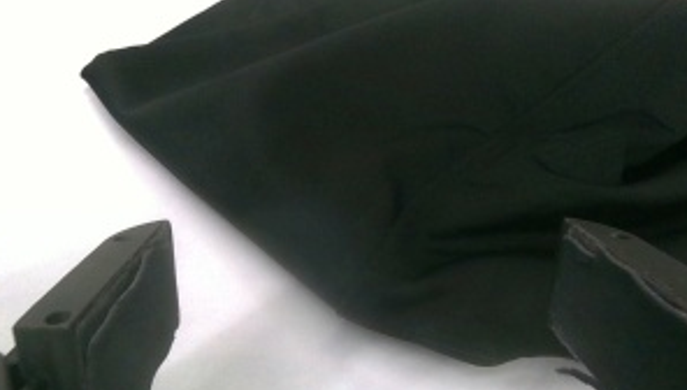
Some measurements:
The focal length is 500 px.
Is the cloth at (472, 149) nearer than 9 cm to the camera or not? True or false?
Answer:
false
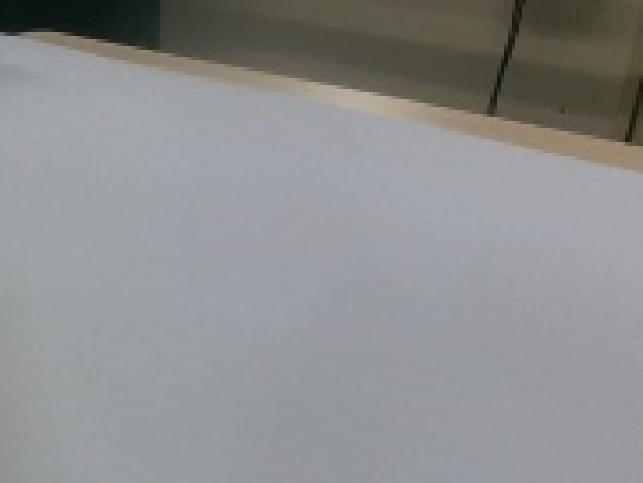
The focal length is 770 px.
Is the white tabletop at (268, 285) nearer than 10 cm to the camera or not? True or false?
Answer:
false
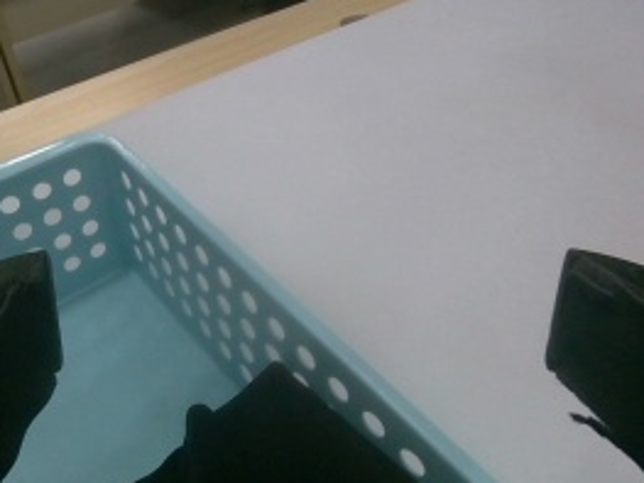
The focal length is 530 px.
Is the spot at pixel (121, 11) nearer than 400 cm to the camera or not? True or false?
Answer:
true
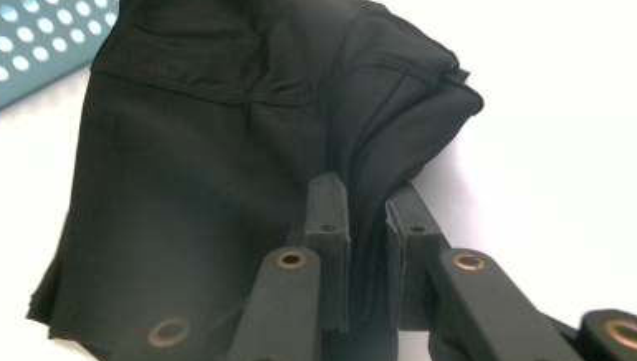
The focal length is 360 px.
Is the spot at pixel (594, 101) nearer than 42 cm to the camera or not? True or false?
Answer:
true
